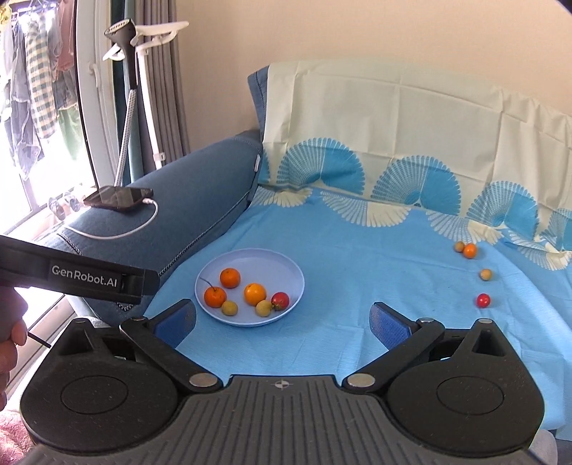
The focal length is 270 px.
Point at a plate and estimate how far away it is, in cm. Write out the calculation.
Pixel: (269, 268)
Edge pixels: (195, 287), (304, 287)
Size in pixels = 304 - 195 = 109 px
Real size: about 19.7 cm
Distance = focal length * real size / size in pixels = 270 * 19.7 / 109 = 48.8 cm
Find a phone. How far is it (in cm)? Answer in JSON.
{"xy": [112, 197], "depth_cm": 44.6}
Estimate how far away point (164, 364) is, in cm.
6.2
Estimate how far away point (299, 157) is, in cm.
76.3
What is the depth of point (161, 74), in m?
0.854
